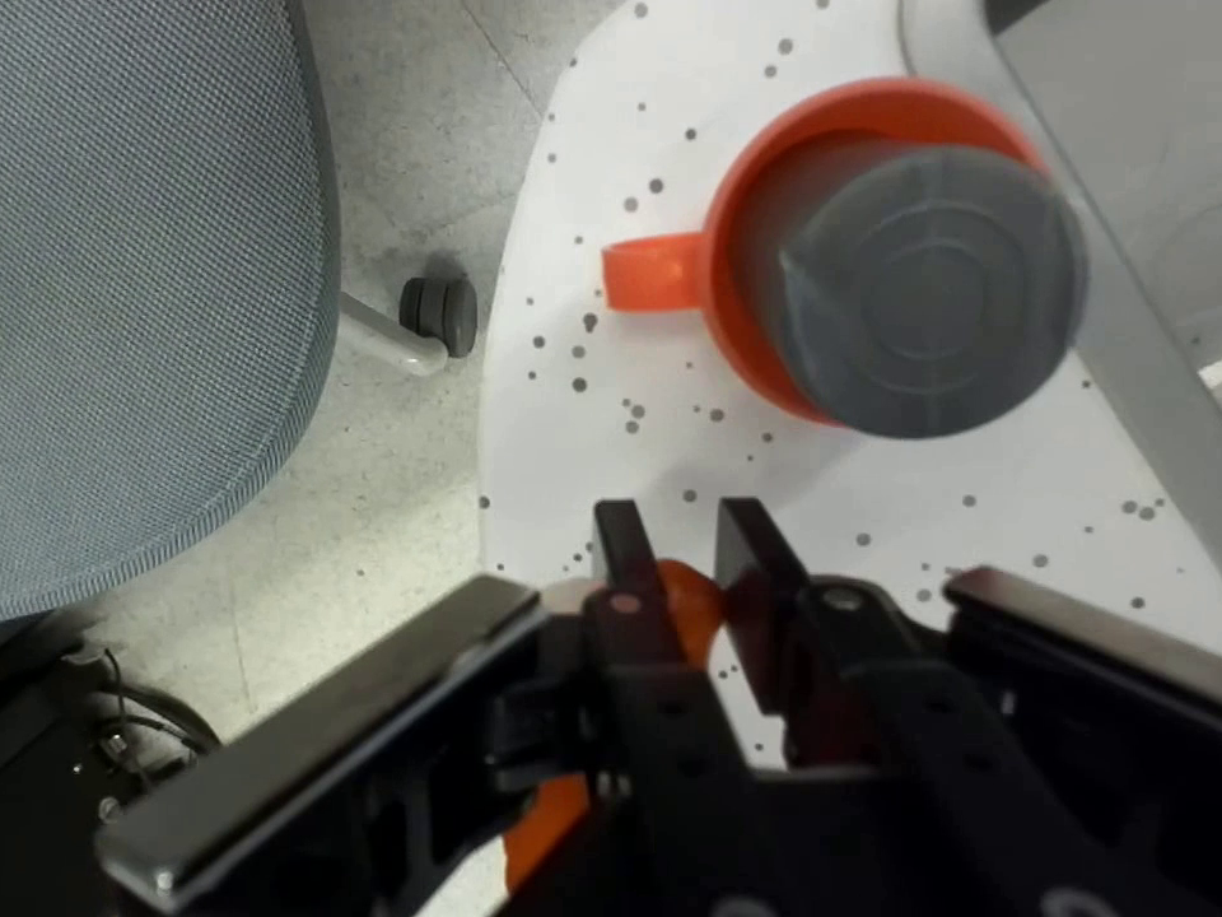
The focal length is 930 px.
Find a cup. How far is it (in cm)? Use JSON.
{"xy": [876, 271], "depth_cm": 12.9}
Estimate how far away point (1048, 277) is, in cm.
12.7
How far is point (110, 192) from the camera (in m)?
0.319
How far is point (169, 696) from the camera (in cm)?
88.8
